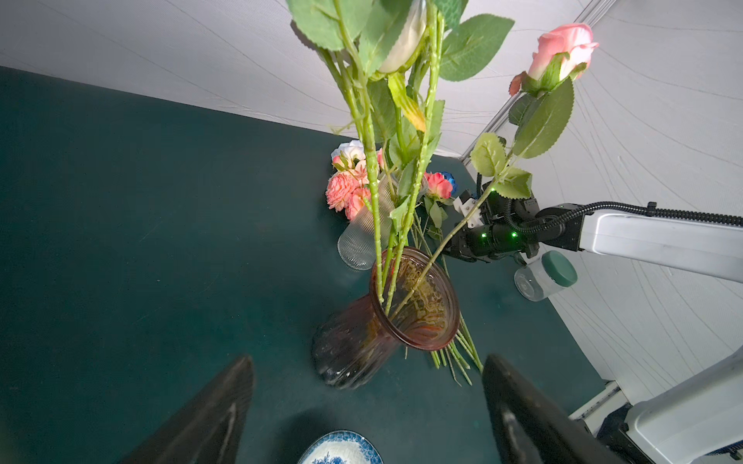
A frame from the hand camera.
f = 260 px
Going to the coral bloom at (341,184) and then back again, does the gripper move leftward first, in the camera's view? -> yes
If depth is the z coordinate along the optical axis, pointing away from the lens, is the depth of the coral bloom higher than that of the vase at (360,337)? -> yes
